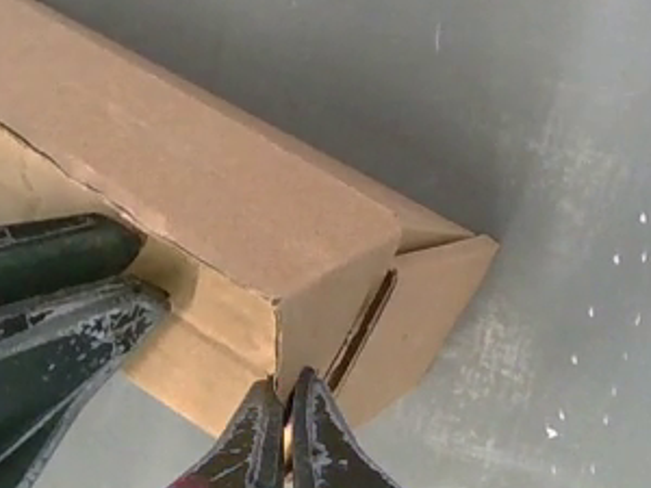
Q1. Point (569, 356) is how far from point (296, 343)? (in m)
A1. Roughly 0.128 m.

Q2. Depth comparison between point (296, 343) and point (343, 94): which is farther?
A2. Point (343, 94).

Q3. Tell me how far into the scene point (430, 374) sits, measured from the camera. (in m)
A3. Roughly 0.251 m.

